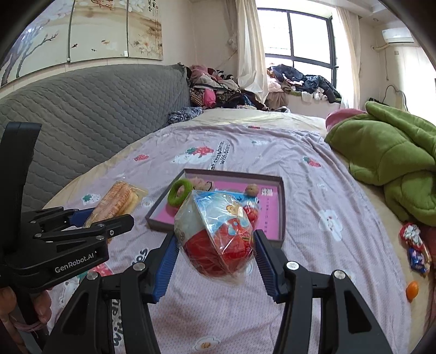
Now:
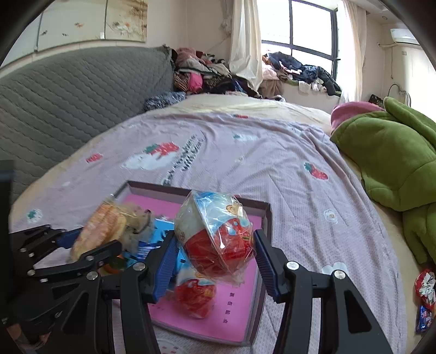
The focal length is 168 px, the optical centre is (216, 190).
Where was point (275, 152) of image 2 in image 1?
[283, 151]
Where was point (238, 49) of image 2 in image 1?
[244, 64]
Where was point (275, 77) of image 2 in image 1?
[280, 89]
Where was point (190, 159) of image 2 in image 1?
[224, 157]
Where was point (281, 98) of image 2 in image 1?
[286, 109]
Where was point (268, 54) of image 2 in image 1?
[272, 68]
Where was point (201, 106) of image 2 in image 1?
[219, 119]
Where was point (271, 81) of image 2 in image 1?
[276, 93]
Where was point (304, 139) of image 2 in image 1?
[304, 142]
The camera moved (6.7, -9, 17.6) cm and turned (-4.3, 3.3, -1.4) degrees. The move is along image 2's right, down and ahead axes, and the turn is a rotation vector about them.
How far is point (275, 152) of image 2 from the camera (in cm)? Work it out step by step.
In image 1: (283, 151)
Lens distortion: too large to triangulate
Depth by eye ≈ 45.7 cm
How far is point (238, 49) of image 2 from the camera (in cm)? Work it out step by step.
In image 1: (244, 64)
Lens distortion: too large to triangulate
Depth by eye ≈ 163.3 cm
